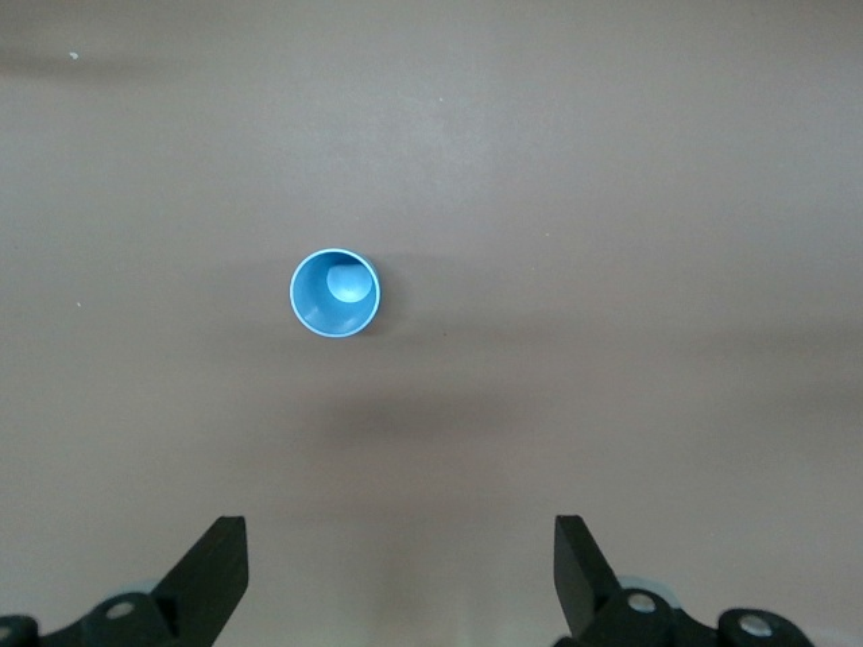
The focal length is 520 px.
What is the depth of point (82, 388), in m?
0.57
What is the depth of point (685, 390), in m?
0.59
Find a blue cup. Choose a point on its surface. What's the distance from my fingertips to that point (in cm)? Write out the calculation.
Where the fingertips would meet: pixel (402, 526), depth ~ 16.4 cm
Blue cup: pixel (333, 283), depth ~ 55.3 cm
Forward = object depth - fingertip depth = 55.3 - 16.4 = 38.9 cm
Right of the fingertips ~ -9.7 cm
Down from the fingertips ~ -11.0 cm
Total distance = sqrt(forward**2 + right**2 + down**2) = sqrt(38.9**2 + (-9.7)**2 + (-11.0)**2) = 41.6 cm
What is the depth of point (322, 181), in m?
0.53
